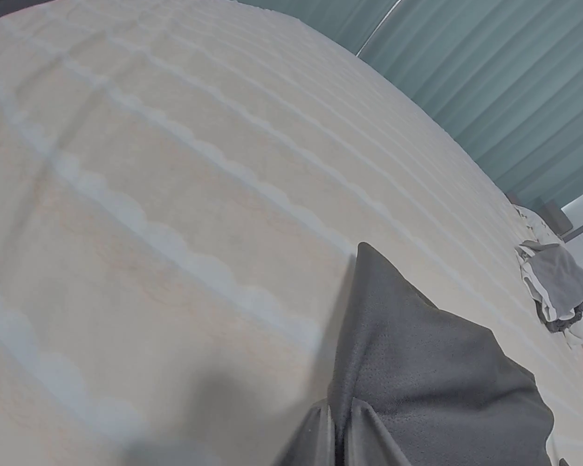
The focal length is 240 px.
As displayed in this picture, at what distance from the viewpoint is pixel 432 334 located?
0.442 ft

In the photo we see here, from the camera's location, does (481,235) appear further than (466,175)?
No

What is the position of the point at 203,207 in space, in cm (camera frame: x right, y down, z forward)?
(-5.1, -1.5, 14.2)

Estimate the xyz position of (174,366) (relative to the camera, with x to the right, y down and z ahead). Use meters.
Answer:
(-0.050, 0.051, 0.086)

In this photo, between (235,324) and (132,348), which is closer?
(132,348)

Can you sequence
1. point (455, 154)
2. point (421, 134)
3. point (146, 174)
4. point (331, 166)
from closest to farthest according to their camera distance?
point (146, 174), point (331, 166), point (421, 134), point (455, 154)

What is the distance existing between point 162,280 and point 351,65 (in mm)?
900

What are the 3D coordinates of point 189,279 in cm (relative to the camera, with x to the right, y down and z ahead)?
(-4.9, 2.1, 11.3)

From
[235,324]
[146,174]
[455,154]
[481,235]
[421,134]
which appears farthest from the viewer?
[455,154]

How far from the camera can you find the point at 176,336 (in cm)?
9.4

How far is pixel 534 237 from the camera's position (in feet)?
2.627

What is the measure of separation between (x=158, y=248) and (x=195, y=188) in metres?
0.048

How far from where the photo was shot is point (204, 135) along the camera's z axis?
0.183m

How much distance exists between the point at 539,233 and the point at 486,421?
49.50 inches

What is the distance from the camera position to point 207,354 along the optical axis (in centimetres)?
9.4

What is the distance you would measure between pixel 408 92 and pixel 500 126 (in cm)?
60.1

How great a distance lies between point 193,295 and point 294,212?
9.1cm

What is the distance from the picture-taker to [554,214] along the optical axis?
40.79 inches

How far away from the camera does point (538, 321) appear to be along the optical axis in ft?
1.020

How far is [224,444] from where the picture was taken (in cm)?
7.3

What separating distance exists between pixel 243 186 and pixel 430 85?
5.138 ft

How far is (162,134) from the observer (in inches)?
6.49

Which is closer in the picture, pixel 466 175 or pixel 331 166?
pixel 331 166
